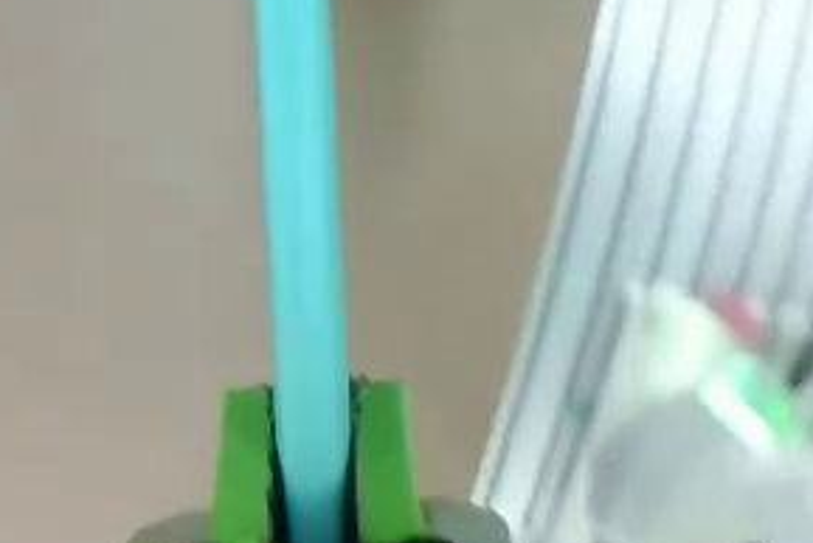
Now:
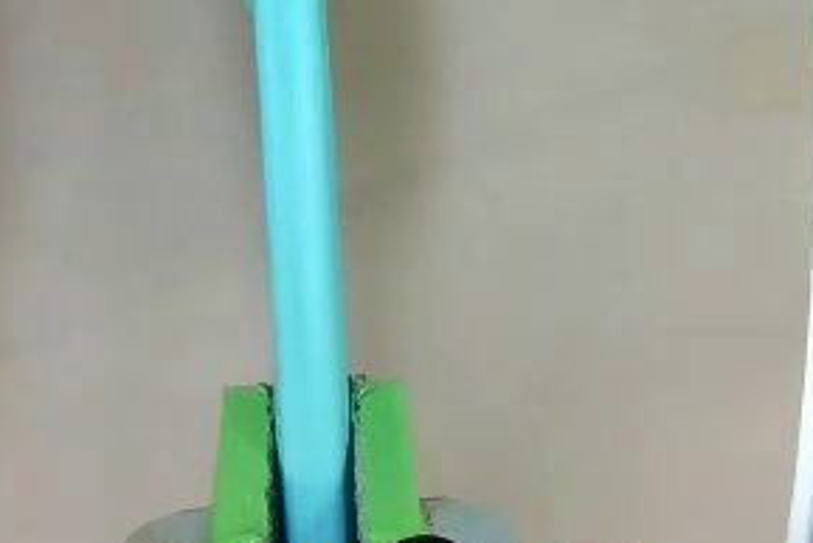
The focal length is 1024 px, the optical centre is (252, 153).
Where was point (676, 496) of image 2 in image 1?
[476, 109]
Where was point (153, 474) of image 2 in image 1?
[41, 49]
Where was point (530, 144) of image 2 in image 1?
out of view
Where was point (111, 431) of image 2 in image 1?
[8, 13]
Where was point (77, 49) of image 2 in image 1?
out of view
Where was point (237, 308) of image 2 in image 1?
out of view
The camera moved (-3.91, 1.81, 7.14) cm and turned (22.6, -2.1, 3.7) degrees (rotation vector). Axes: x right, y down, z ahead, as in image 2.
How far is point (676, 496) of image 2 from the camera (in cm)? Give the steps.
Match in image 1: (476, 109)
Lens distortion: too large to triangulate
Estimated depth ≈ 34.5 cm
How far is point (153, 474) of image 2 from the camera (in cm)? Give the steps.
Match in image 1: (41, 49)
Lens distortion: too large to triangulate
Estimated depth ≈ 36.9 cm
